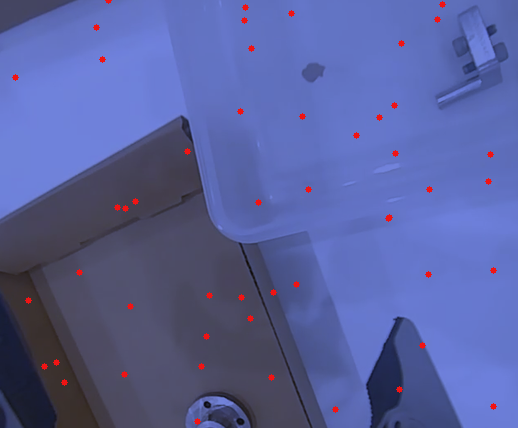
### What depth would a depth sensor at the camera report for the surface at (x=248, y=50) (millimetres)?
287

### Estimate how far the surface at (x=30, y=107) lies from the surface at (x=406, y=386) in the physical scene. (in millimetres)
330

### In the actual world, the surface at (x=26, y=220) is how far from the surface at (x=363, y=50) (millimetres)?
235

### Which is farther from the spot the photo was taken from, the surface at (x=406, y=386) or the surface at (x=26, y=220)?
surface at (x=26, y=220)

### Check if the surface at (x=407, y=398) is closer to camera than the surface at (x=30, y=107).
Yes

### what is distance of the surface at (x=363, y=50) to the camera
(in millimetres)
278

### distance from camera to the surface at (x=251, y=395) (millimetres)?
290

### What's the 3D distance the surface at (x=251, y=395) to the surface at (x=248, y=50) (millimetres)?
245

